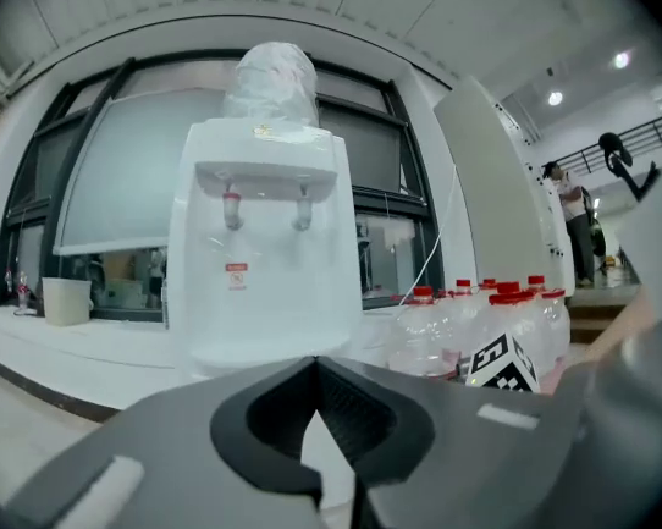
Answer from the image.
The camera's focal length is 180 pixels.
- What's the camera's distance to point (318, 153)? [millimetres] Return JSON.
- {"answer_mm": 305}
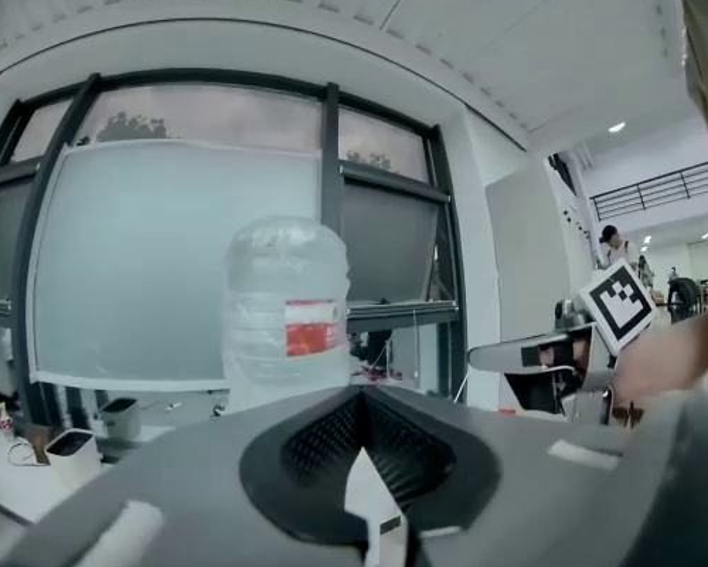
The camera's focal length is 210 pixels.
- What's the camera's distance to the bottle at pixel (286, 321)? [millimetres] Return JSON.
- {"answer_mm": 360}
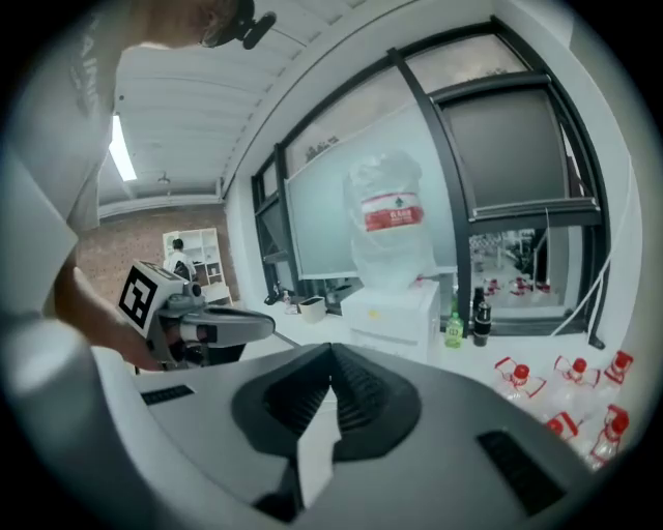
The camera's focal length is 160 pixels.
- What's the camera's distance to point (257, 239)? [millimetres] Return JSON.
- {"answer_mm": 2379}
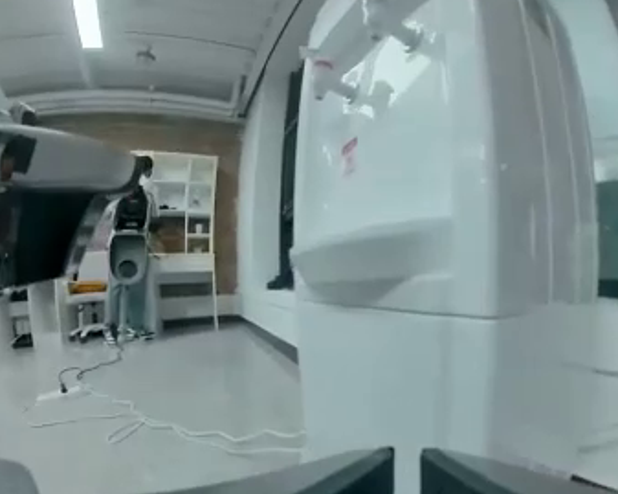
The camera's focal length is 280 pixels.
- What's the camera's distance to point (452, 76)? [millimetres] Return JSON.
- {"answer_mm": 152}
